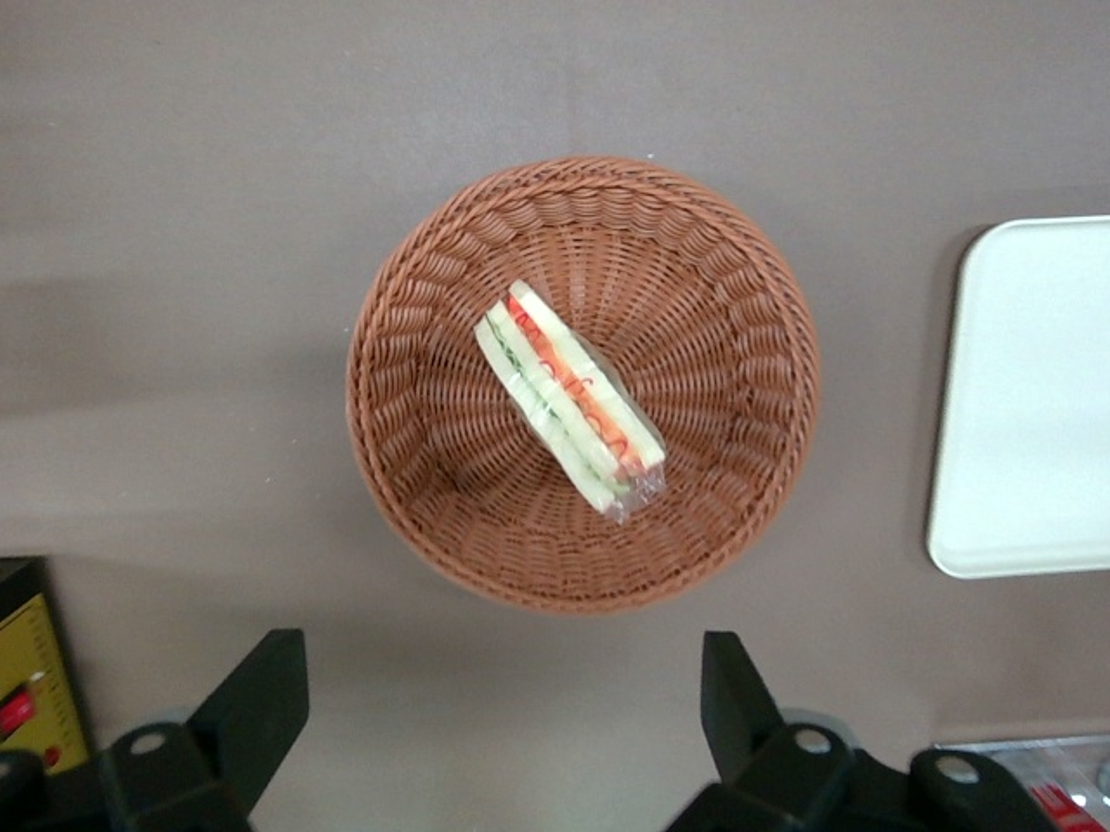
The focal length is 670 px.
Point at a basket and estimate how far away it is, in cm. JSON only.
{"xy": [642, 259], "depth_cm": 43.3}
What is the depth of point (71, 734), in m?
0.51
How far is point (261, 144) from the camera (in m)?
0.42
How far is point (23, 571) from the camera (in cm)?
47.4
